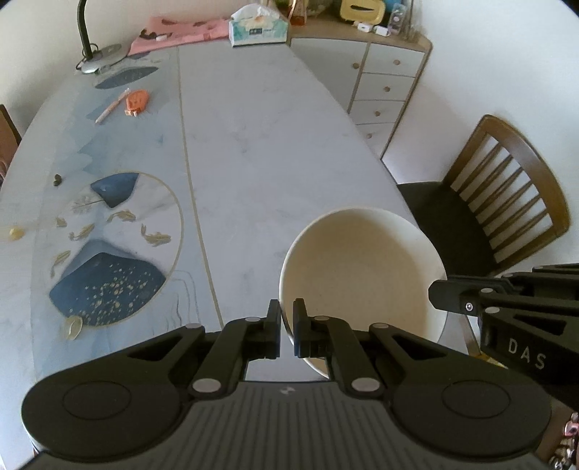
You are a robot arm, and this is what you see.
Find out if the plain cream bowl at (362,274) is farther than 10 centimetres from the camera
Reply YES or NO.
YES

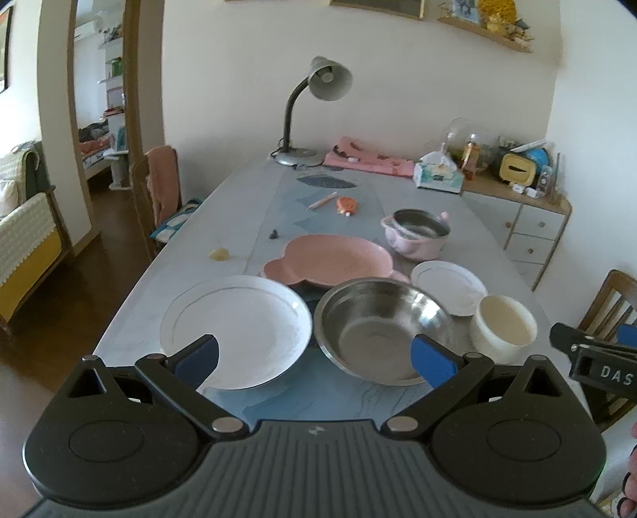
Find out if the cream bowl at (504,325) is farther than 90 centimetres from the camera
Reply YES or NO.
NO

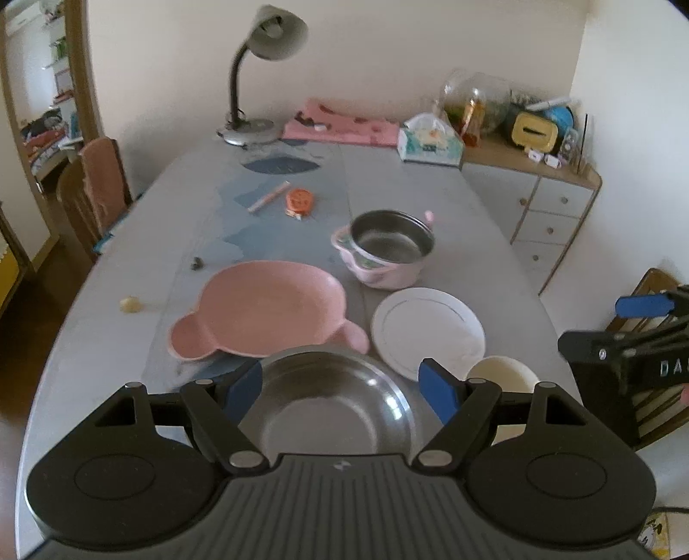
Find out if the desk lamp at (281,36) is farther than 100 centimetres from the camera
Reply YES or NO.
NO

